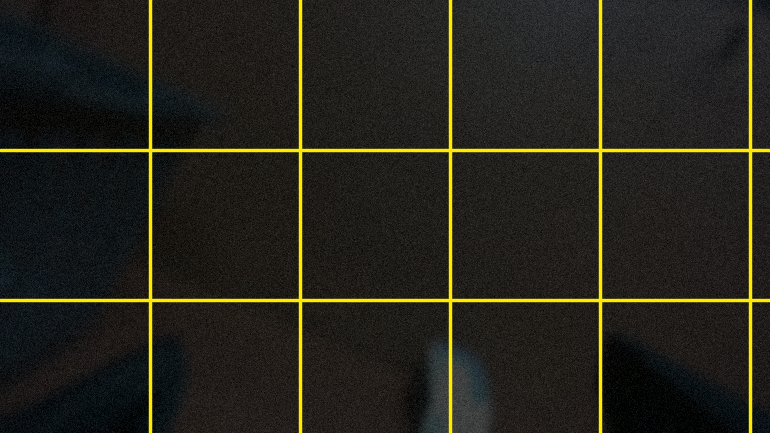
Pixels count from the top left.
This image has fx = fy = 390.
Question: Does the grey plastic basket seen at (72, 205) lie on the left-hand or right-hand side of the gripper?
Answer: left

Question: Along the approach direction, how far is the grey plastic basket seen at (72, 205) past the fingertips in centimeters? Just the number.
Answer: 16.2

